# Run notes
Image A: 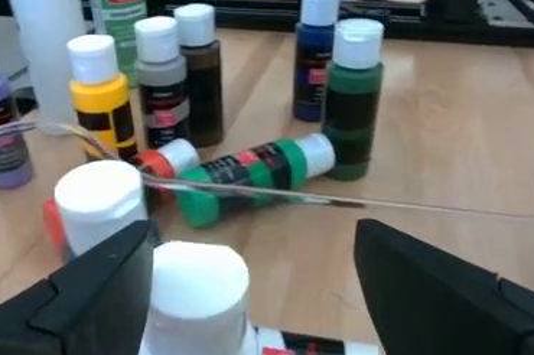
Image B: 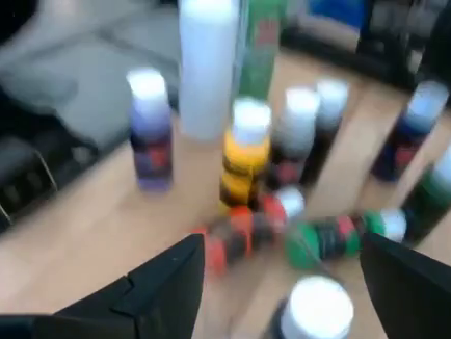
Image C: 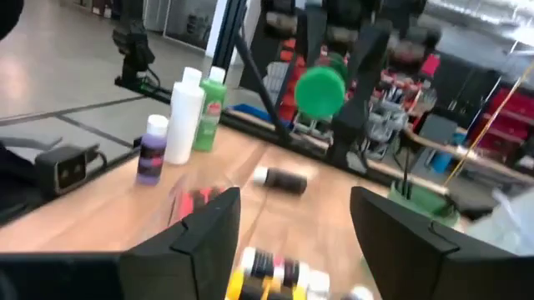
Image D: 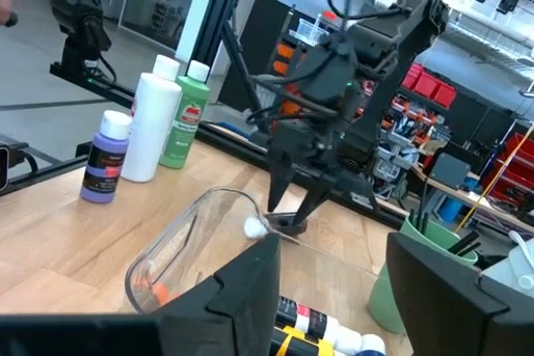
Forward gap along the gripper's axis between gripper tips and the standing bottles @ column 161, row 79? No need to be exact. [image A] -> The standing bottles @ column 161, row 79 are 0.20 m ahead.
